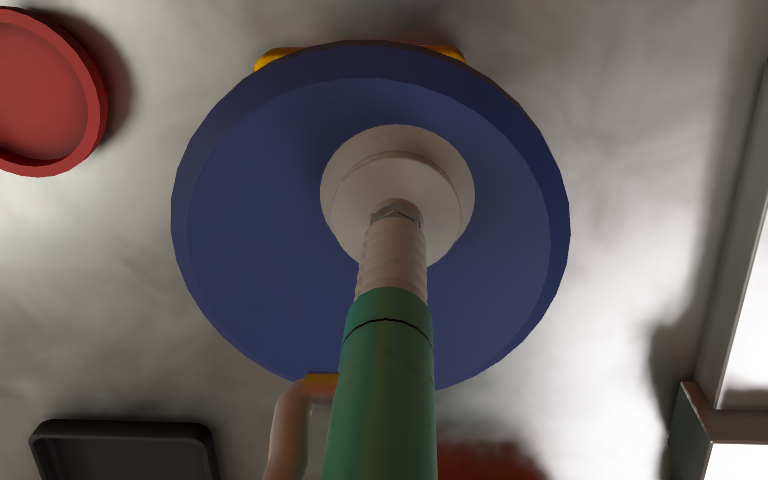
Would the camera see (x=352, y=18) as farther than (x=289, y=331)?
Yes

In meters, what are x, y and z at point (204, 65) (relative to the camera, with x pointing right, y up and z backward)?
(-0.089, 0.087, -0.328)

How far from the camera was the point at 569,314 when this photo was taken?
38.0 centimetres

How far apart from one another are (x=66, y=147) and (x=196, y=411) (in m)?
0.189

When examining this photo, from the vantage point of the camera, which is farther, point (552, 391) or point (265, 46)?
point (552, 391)

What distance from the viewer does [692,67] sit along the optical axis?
1.026 feet

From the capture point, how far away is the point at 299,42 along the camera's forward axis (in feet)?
1.050

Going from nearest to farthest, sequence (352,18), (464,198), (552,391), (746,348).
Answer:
(464,198) → (352,18) → (746,348) → (552,391)

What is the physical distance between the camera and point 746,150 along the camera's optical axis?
328 mm

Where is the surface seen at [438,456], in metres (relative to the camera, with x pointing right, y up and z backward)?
(0.036, -0.143, -0.437)

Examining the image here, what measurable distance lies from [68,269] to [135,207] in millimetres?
63

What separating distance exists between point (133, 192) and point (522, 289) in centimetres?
24.5

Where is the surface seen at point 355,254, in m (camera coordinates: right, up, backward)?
(-0.008, -0.004, -0.184)

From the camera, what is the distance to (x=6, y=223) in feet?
1.240

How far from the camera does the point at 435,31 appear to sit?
0.313m

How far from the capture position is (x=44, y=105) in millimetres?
335

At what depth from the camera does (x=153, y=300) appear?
0.395 m

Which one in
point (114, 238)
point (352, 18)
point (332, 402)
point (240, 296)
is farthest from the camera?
point (114, 238)

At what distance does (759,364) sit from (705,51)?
0.167 meters

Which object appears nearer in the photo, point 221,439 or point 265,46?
point 265,46

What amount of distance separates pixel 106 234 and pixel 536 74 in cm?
25.1

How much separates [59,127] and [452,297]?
9.59 inches

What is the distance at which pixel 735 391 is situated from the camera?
0.359 meters
